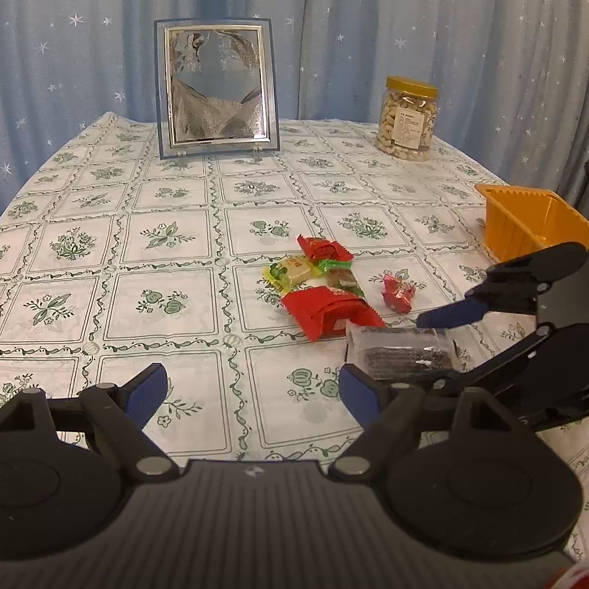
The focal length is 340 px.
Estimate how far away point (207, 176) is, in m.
0.412
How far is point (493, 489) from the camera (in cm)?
4.3
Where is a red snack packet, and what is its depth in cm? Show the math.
Location: (321, 309)
Edge pixels: (327, 286), (338, 335)
Size in pixels = sqrt((338 - 327)^2 + (335 - 286)^2) = 50 px
Physical size ≈ 3.5 cm
Distance = focal length * physical size / size in pixels = 340 * 3.5 / 50 = 23.8 cm
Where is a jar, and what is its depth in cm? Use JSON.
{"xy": [409, 107], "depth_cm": 45.6}
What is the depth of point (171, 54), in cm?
38.5
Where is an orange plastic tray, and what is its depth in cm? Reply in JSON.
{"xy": [510, 215], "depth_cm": 26.5}
